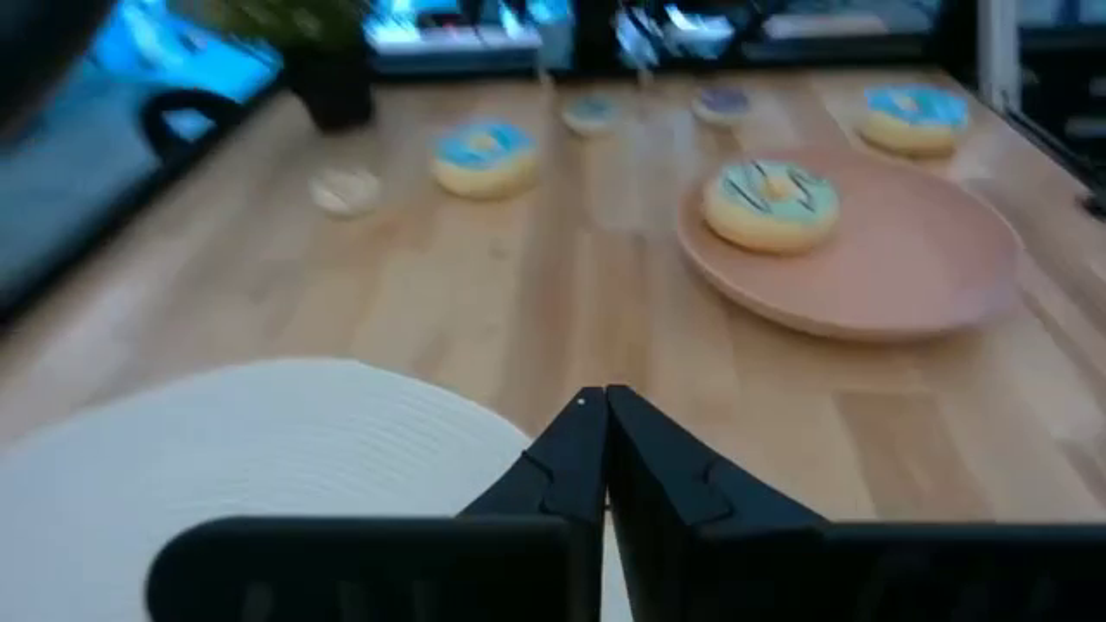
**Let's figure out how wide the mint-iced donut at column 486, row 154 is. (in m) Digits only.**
0.080

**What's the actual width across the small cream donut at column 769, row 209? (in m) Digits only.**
0.081

